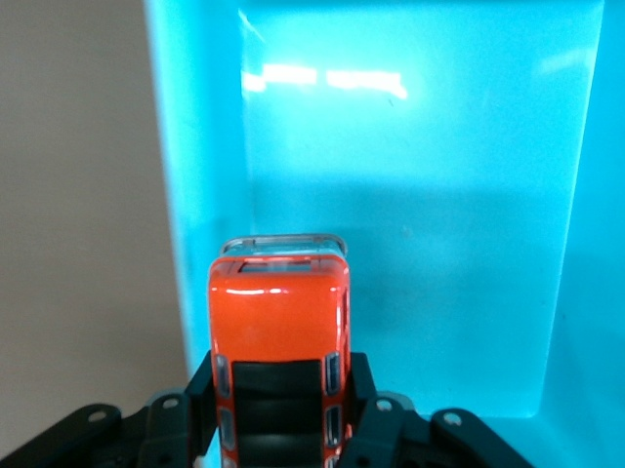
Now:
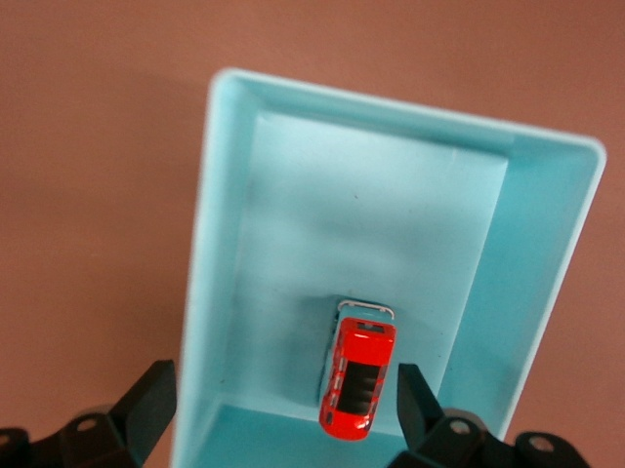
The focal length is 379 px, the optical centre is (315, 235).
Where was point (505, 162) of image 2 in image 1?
[599, 3]
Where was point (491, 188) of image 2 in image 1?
[584, 46]
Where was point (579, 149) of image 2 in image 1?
out of view
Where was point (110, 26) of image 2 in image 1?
out of view
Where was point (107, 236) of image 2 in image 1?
[92, 223]
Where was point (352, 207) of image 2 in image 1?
[388, 118]
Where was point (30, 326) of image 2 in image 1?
[31, 349]
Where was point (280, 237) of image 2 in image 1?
[302, 179]
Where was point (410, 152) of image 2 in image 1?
[456, 22]
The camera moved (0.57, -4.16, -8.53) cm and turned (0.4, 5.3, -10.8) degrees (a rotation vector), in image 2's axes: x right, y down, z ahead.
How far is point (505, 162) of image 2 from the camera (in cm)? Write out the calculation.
In image 1: (599, 3)
Lens distortion: small
Without the rotation = (599, 3) rotated by (-0.4, -5.3, 10.8) degrees = (581, 72)
Parallax in y = 72 − 162 = -90 px
Pixels from centre = 72 − 235 = -163 px
Depth = (focal length × move down − pixels from centre × move ahead) ÷ parallax = (379 × (-4.16) − (-163) × (-8.53)) ÷ (-90) = (-1576.64 − 1390.39) ÷ (-90) = -2967.03 ÷ (-90) = 33.0 cm
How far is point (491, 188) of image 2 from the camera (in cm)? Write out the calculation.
In image 1: (584, 46)
Lens distortion: small
Without the rotation = (584, 46) rotated by (-0.4, -5.3, 10.8) degrees = (562, 108)
Parallax in y = 108 − 188 = -80 px
Pixels from centre = 108 − 235 = -127 px
Depth = (focal length × move down − pixels from centre × move ahead) ÷ parallax = (379 × (-4.16) − (-127) × (-8.53)) ÷ (-80) = (-1576.64 − 1083.31) ÷ (-80) = -2659.95 ÷ (-80) = 33.2 cm
